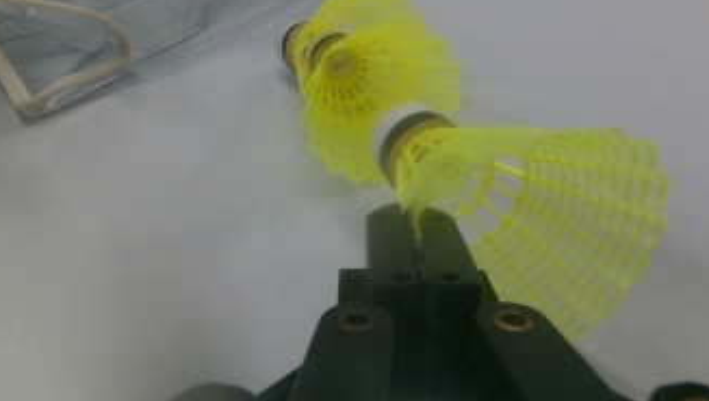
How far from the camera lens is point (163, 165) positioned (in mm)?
225

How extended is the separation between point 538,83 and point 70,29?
309mm

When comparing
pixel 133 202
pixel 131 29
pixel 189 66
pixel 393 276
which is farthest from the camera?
pixel 131 29

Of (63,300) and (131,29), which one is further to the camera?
(131,29)

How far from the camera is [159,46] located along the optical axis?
0.297m

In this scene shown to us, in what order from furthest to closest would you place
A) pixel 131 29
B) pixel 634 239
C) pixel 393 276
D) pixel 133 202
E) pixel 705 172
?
pixel 131 29 > pixel 133 202 > pixel 705 172 > pixel 634 239 > pixel 393 276

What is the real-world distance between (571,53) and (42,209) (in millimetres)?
265

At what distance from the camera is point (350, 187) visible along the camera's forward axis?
198mm

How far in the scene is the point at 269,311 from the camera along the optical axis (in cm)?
16.4

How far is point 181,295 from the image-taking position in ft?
0.570

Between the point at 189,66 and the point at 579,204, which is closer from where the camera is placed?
the point at 579,204

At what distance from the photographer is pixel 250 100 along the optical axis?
0.820 ft

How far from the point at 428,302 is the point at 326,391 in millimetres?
29

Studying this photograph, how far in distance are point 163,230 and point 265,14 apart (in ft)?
0.585

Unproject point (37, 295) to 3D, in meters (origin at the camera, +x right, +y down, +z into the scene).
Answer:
(-0.123, 0.037, 0.183)

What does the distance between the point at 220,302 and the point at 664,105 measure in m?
0.203

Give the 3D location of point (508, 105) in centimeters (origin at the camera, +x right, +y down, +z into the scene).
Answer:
(7.1, -4.4, 21.8)

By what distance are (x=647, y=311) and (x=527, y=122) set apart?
0.096m

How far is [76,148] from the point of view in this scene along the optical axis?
244 mm

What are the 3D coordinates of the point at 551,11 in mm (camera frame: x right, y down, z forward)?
(111, -106, 264)

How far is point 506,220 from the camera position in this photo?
0.531 ft

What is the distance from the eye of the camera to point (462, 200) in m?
0.165

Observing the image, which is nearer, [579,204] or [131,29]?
[579,204]
